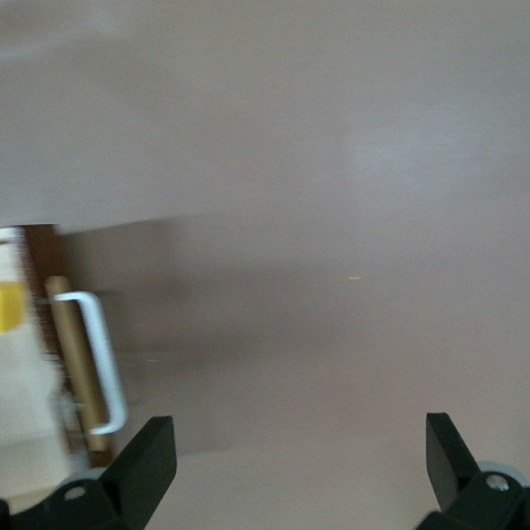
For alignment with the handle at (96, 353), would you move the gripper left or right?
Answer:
Left
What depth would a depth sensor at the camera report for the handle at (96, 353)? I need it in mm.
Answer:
487 millimeters
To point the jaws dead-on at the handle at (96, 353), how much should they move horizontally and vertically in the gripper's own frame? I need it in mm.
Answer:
Left 254 millimeters, down 78 millimeters
